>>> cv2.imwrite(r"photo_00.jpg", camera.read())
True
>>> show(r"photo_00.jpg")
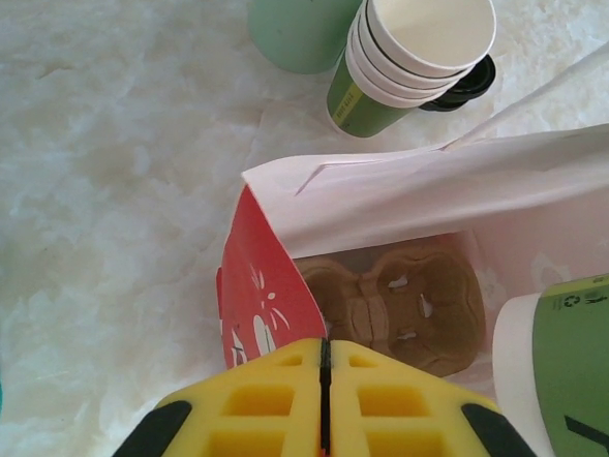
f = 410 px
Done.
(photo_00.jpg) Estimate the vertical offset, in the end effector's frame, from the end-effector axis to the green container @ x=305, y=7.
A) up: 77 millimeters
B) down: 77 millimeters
A
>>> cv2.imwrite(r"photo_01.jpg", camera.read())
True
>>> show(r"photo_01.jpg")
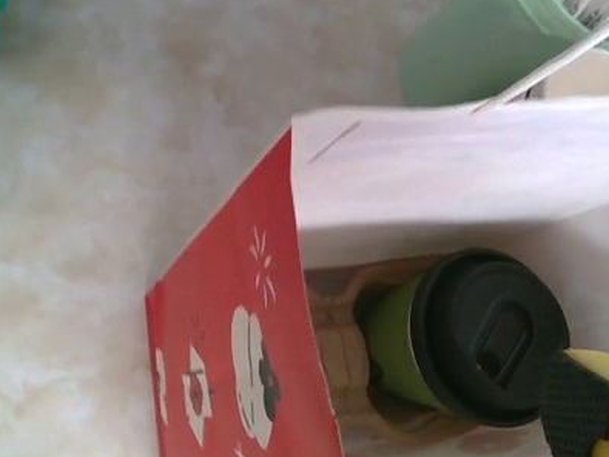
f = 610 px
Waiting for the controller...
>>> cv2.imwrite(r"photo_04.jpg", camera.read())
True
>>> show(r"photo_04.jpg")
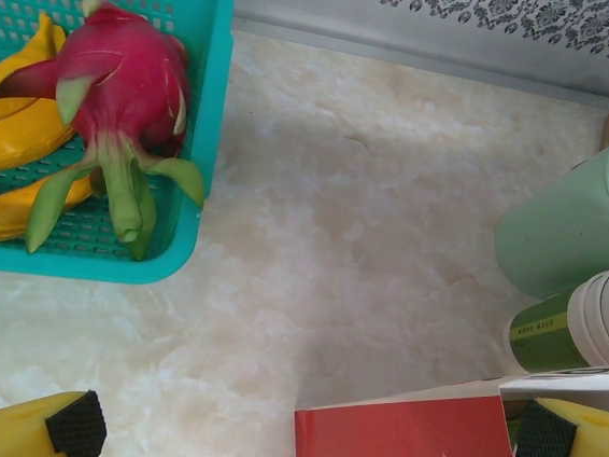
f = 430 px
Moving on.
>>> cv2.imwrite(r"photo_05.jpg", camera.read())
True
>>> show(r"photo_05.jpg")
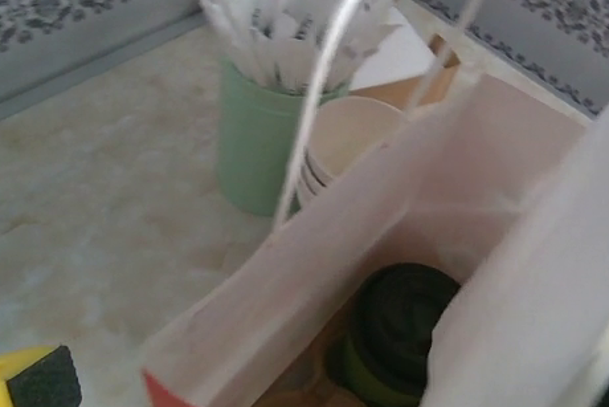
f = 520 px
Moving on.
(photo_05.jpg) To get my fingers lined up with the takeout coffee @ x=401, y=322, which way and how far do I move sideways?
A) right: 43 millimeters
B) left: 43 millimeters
A
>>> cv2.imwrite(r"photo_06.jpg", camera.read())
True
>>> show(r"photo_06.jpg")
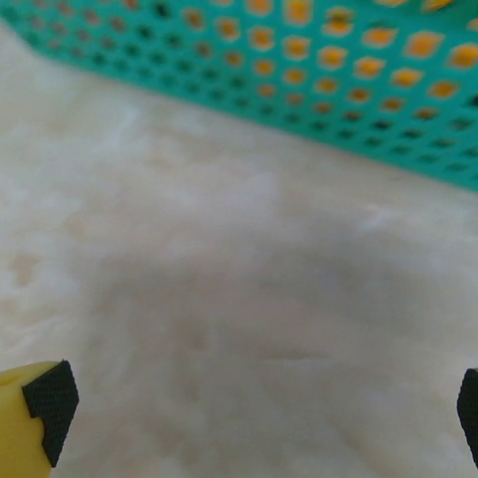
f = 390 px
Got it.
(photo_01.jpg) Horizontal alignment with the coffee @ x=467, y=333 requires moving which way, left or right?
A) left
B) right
B
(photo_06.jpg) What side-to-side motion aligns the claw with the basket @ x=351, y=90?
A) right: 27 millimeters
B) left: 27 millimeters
A
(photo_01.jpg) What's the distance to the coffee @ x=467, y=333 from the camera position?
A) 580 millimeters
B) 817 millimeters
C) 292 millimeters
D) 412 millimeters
C
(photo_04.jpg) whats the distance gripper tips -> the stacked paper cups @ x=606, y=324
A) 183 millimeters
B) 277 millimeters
B
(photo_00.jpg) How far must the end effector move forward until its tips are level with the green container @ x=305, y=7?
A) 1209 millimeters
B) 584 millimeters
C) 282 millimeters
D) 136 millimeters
C
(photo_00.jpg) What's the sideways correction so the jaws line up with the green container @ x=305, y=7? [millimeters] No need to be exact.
left: 17 millimeters
